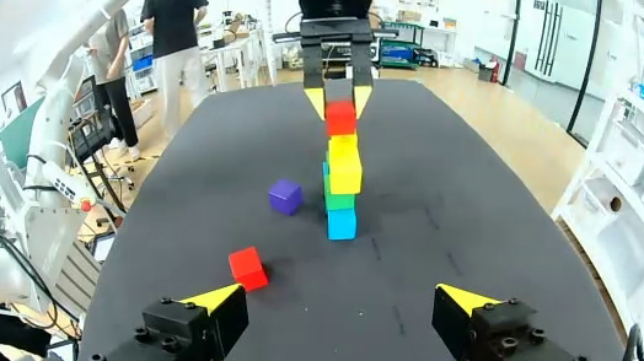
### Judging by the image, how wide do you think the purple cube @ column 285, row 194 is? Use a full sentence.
To grasp the purple cube @ column 285, row 194, the gripper must open about 4.2 centimeters.

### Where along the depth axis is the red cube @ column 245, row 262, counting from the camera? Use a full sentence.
The distance between the lens and the red cube @ column 245, row 262 is 23.5 centimeters.

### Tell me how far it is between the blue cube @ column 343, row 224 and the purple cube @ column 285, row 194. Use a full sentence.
The distance separating the blue cube @ column 343, row 224 and the purple cube @ column 285, row 194 is roughly 8.1 centimeters.

